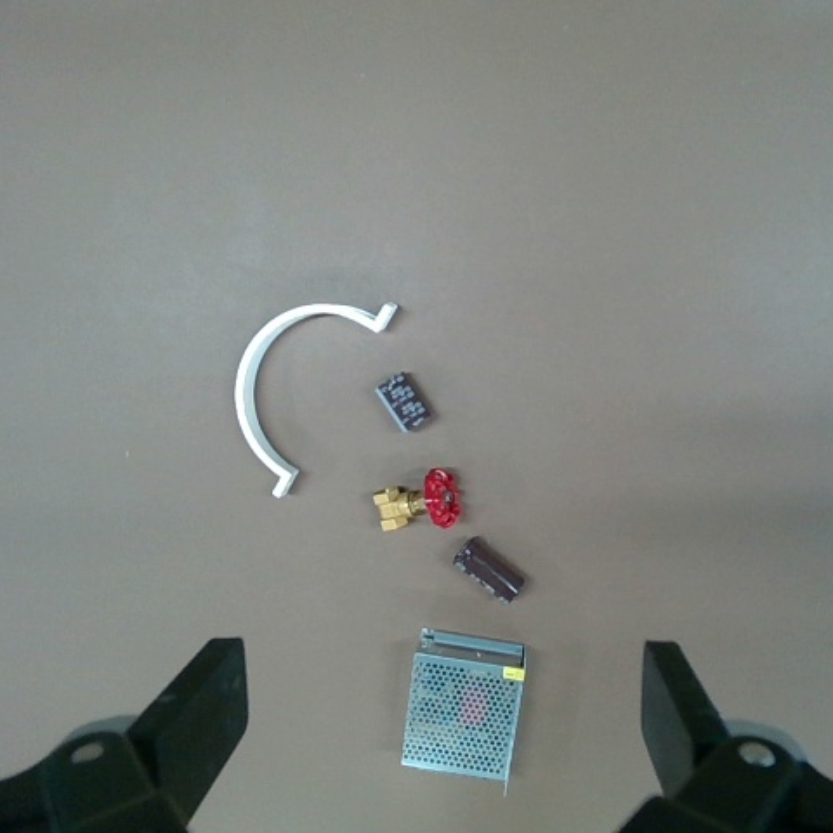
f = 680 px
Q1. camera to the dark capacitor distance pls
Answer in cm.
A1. 59.7 cm

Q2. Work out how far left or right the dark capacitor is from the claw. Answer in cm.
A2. right: 1.5 cm

